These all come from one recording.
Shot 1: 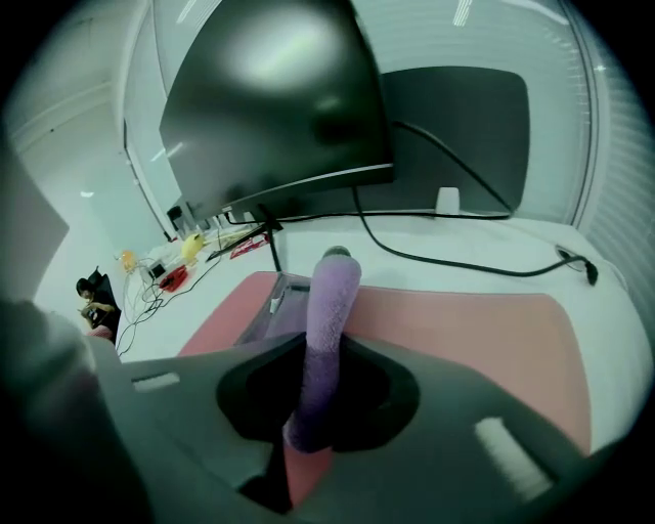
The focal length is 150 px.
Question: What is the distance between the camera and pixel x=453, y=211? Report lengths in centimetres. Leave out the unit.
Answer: 23.9

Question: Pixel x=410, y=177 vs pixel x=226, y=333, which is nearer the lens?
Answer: pixel x=226, y=333

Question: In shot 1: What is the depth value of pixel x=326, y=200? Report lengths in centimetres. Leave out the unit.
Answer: 36.2

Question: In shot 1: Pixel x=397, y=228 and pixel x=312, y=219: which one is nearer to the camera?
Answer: pixel x=397, y=228

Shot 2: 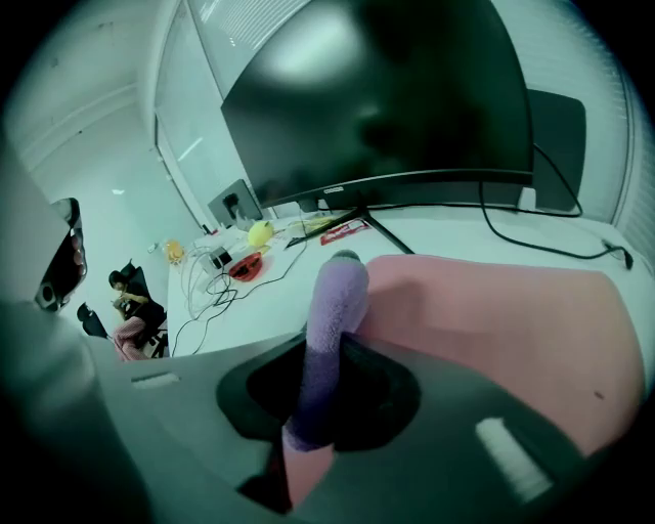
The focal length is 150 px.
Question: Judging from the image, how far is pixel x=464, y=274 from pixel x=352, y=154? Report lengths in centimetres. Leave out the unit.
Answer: 25.2

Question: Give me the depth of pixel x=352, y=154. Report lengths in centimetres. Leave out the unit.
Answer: 23.2

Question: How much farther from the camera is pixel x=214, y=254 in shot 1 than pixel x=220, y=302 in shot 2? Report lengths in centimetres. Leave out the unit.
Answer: 7.8

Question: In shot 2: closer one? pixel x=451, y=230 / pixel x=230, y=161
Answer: pixel x=451, y=230

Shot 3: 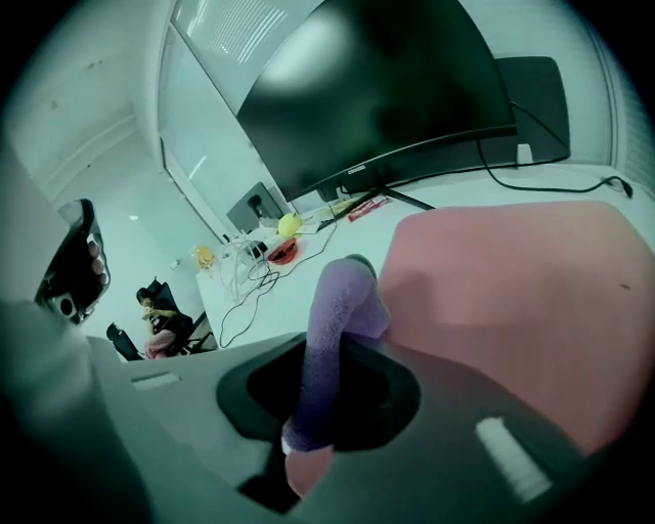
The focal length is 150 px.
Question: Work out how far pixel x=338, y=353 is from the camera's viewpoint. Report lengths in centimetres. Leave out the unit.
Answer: 8.8

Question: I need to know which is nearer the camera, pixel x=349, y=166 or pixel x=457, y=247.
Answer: pixel x=457, y=247

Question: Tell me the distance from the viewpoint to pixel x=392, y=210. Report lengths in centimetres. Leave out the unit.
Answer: 34.1

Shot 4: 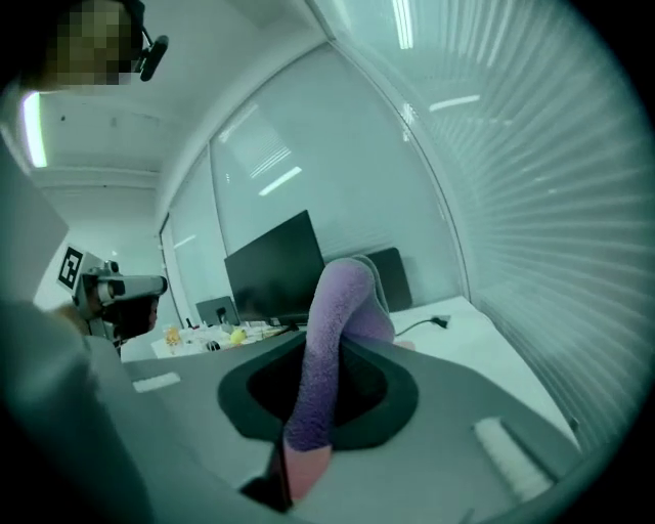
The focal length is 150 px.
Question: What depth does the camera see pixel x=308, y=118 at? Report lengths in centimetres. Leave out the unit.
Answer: 64.6

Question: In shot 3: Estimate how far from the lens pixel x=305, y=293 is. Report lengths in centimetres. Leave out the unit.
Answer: 28.6

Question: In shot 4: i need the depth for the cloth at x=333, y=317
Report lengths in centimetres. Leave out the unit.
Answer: 9.6

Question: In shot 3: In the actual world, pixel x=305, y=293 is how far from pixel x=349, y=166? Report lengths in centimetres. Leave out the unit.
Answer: 30.4

